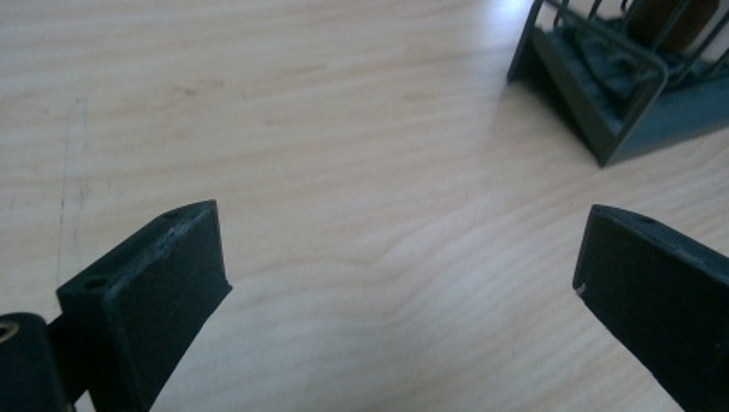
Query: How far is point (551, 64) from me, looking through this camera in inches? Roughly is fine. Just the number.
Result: 9
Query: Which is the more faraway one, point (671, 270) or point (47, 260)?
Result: point (47, 260)
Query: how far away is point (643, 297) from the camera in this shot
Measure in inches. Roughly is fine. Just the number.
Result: 3
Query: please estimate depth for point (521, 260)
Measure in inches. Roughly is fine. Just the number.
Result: 7
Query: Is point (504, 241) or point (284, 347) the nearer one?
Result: point (284, 347)
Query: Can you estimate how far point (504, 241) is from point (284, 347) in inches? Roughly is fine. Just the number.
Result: 4
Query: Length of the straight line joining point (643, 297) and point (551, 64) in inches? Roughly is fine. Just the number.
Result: 8
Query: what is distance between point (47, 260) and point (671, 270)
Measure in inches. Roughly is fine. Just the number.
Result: 8
